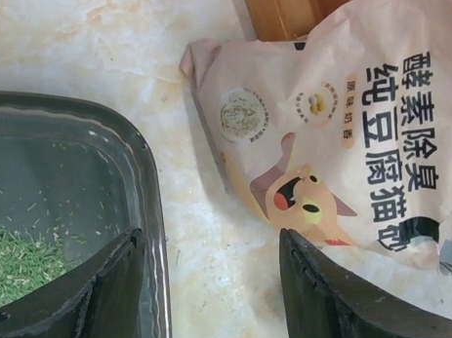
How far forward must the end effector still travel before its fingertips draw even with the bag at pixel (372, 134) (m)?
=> 0.143
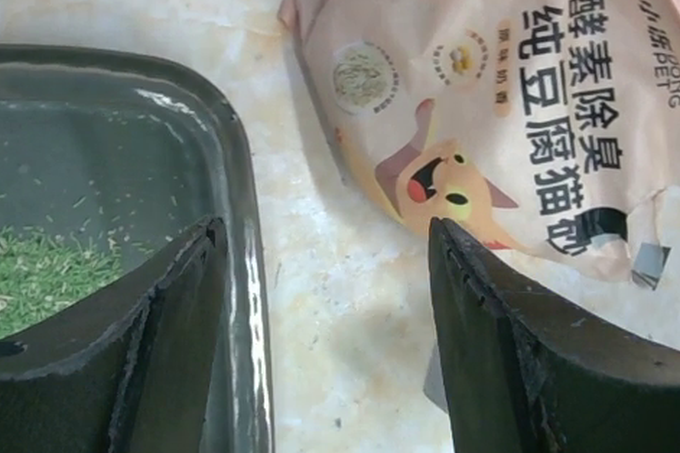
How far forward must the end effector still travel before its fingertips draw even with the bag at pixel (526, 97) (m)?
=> 0.164
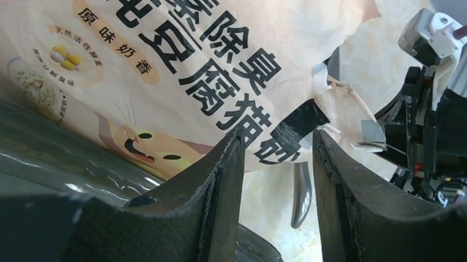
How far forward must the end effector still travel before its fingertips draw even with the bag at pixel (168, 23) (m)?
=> 0.056
